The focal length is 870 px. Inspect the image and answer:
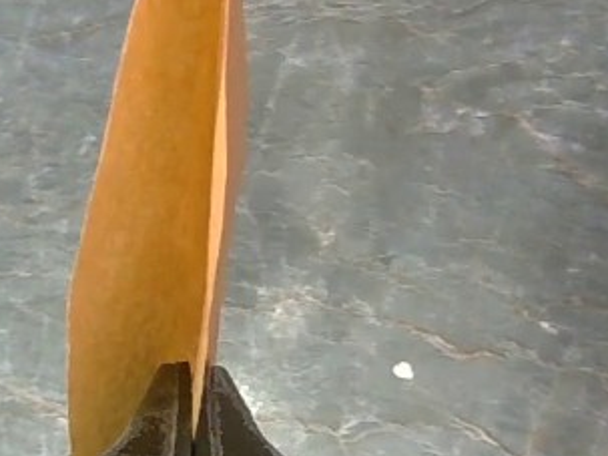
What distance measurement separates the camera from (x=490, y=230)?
1.099 ft

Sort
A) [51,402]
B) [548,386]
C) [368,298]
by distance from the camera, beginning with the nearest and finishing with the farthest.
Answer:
[548,386] < [368,298] < [51,402]

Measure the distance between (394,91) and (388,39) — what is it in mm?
21

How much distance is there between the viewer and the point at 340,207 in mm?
353

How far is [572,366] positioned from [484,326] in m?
0.03

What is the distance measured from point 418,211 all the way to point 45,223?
17.2 cm

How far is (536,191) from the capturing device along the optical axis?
1.087 feet

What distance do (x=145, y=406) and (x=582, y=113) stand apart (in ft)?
0.83

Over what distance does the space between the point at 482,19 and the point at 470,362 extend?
0.13 m

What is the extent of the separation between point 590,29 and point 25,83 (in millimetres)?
248

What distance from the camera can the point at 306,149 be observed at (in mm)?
360

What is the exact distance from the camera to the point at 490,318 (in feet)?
1.09

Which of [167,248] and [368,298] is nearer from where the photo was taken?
[167,248]

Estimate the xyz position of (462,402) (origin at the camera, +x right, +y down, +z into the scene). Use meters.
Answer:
(0.059, 0.066, 0.331)

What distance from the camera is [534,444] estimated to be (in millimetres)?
321

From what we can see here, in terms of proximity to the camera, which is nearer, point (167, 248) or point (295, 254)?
point (167, 248)

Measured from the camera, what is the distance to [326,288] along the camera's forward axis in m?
0.35

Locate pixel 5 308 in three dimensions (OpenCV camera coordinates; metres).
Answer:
(-0.142, 0.038, 0.396)

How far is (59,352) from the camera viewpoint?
38.5cm

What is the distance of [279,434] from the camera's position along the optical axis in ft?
1.15

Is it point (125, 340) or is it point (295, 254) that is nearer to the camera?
point (125, 340)

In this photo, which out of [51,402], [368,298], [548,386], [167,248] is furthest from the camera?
[51,402]

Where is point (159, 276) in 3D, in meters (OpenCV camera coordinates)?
(-0.024, 0.008, 0.141)
